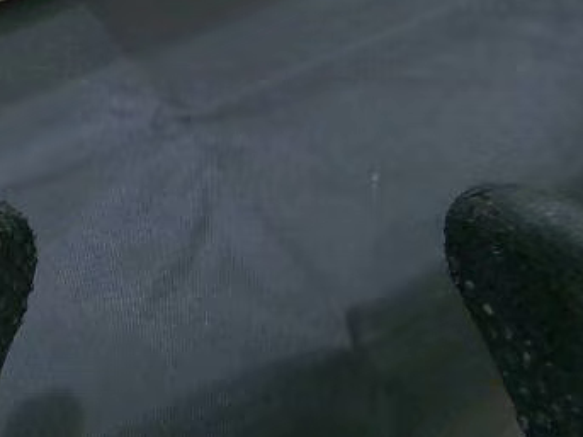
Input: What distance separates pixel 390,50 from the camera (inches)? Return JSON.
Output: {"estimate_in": 8.2}
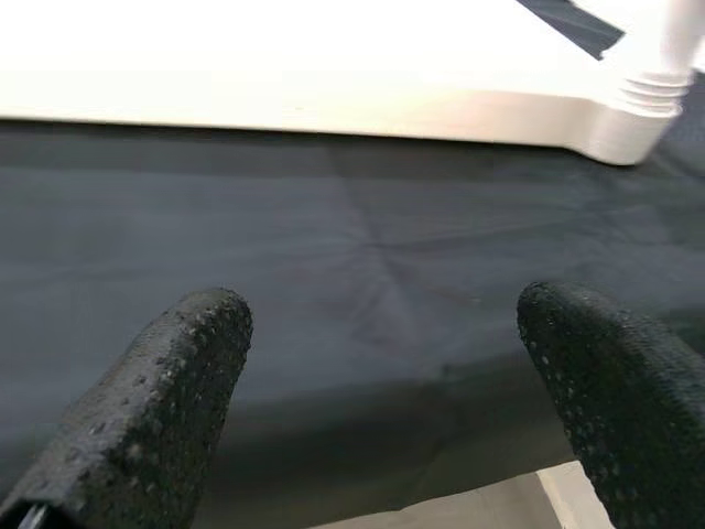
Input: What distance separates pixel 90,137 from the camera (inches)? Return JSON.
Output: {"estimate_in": 8.9}
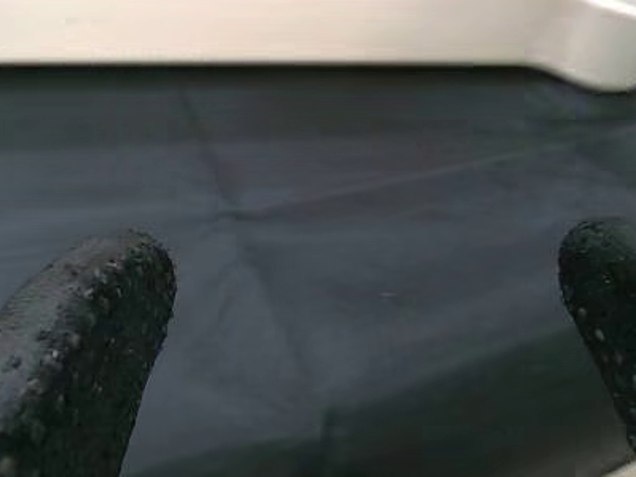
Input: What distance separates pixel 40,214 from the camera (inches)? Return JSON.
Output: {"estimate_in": 7.0}
